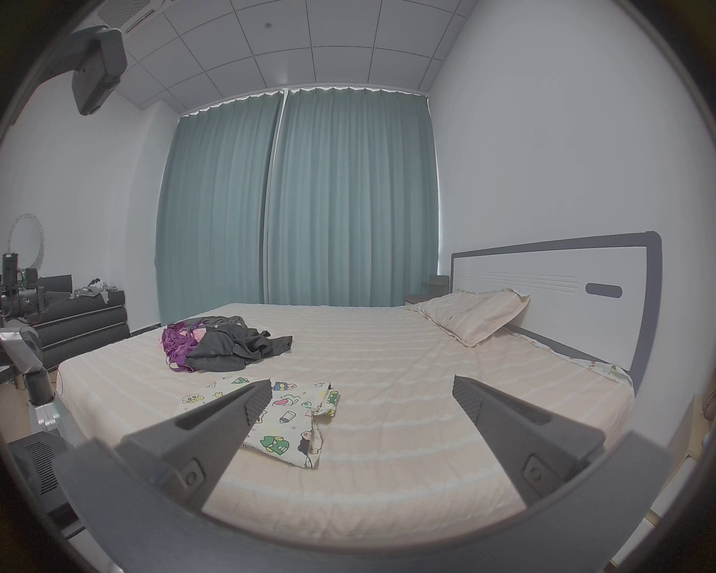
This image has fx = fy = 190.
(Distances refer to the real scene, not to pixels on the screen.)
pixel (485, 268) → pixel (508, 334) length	49cm
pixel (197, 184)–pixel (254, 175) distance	75cm
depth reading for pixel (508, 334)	81cm
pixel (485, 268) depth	113cm
